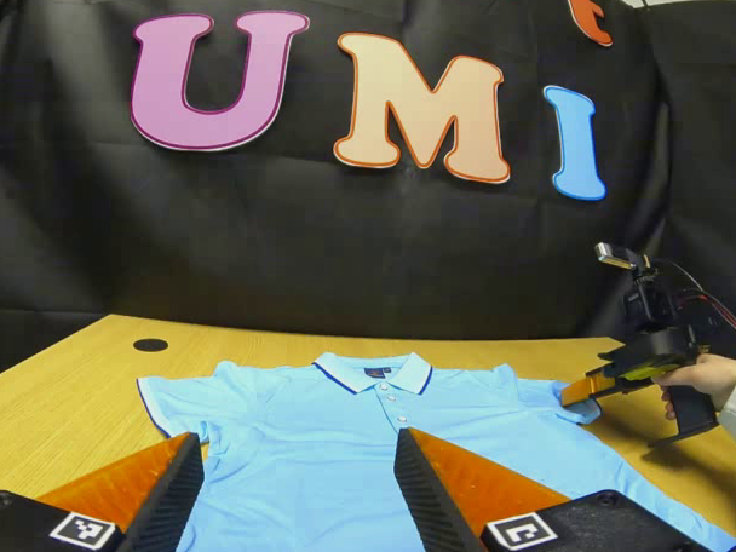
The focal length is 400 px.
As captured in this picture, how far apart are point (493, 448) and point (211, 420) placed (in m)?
0.28

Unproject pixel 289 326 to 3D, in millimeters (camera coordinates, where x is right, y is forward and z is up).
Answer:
(-130, 634, -96)

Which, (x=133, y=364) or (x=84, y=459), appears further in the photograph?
(x=133, y=364)

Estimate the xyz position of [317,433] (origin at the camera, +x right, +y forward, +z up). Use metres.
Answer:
(-0.043, 0.338, -0.170)

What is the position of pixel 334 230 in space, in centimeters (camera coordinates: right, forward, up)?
(-5.2, 61.3, 8.2)

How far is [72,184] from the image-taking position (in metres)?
0.50

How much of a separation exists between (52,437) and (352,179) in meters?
0.56

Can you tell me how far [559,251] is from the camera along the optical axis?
698 mm

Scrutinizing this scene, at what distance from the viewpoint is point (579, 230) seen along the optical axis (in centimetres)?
69.7

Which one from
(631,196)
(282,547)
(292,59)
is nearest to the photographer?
(282,547)

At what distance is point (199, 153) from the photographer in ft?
1.79

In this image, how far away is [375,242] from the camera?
2.064 ft

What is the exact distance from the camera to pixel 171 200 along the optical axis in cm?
54.9

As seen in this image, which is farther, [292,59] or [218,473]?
[292,59]

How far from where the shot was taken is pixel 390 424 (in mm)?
375

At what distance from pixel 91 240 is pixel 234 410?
43.3cm

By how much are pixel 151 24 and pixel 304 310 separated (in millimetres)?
663

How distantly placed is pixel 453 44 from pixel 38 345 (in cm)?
101.0

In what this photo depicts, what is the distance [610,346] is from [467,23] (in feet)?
2.58

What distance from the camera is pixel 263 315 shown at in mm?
623

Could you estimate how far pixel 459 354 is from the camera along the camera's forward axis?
618mm

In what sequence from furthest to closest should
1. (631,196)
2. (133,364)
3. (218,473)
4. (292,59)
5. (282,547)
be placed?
(631,196)
(292,59)
(133,364)
(218,473)
(282,547)
